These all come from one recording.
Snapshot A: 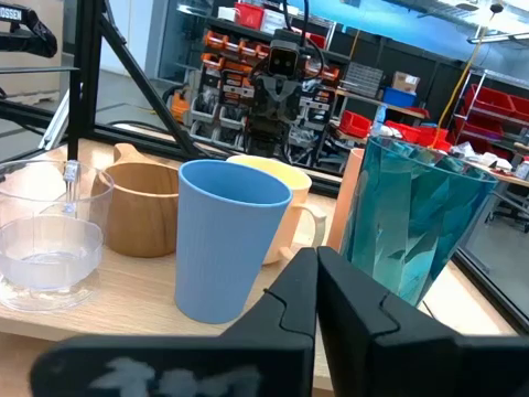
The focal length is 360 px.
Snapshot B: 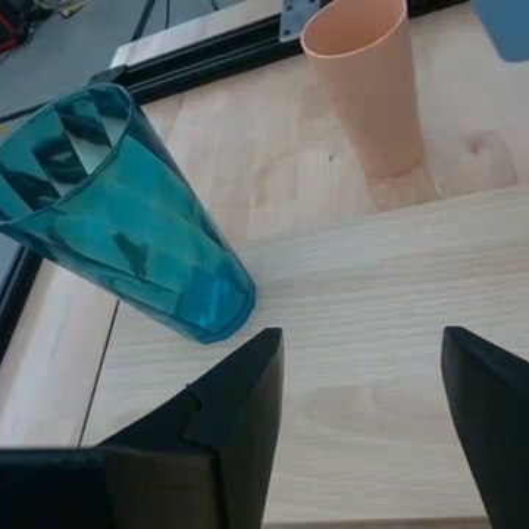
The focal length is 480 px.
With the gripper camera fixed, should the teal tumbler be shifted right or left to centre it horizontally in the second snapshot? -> right
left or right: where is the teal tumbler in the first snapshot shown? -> right
